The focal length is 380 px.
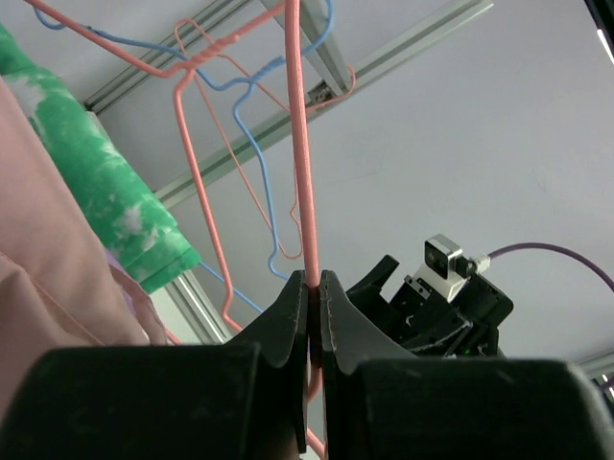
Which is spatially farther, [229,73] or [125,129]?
[125,129]

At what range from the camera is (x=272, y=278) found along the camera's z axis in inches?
34.37

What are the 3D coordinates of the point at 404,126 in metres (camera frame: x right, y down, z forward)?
(0.187, -0.210, 0.758)

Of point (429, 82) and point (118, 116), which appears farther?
point (118, 116)

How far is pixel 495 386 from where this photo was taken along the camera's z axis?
31 mm

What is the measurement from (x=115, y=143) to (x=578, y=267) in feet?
3.454

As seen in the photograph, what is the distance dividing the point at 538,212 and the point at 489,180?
0.119m

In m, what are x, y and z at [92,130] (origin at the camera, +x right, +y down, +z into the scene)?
(-0.185, -0.084, 0.313)

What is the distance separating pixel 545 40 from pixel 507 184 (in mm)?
268

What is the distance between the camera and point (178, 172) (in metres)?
0.851

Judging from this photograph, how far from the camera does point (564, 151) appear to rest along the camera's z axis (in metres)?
0.721

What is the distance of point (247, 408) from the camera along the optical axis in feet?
0.107

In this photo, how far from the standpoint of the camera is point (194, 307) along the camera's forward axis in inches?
29.83

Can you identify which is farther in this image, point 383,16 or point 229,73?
point 229,73

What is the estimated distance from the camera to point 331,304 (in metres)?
0.103

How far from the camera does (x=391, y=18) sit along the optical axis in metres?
0.713

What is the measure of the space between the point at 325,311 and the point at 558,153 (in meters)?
0.805
